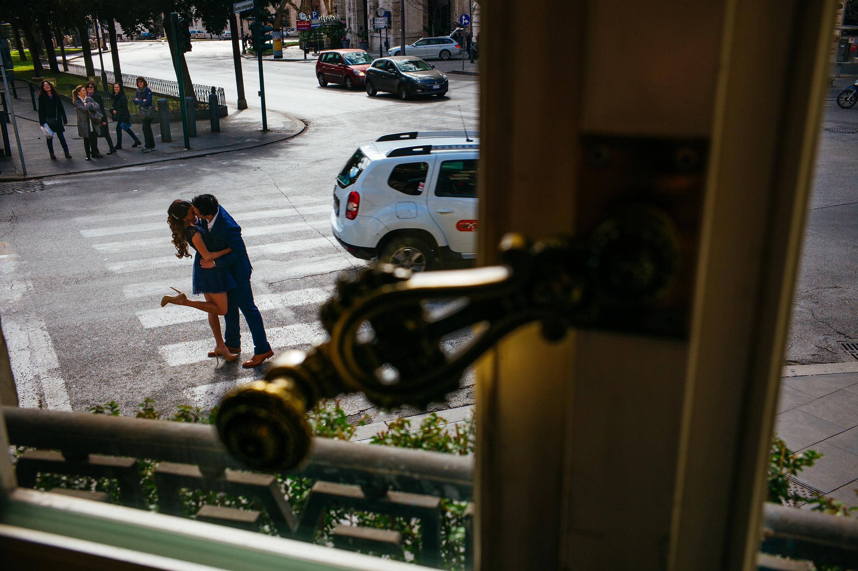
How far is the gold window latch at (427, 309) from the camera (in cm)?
55.3
